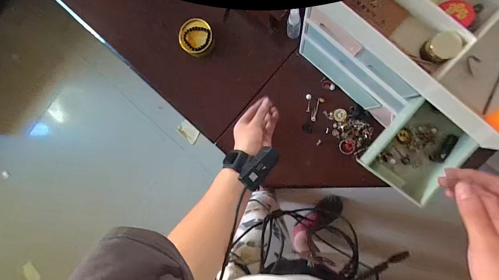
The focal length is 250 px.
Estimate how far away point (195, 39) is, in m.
0.606
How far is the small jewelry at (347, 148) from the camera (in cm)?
60.5
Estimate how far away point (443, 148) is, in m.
0.371
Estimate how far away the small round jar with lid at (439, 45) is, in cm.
30.5
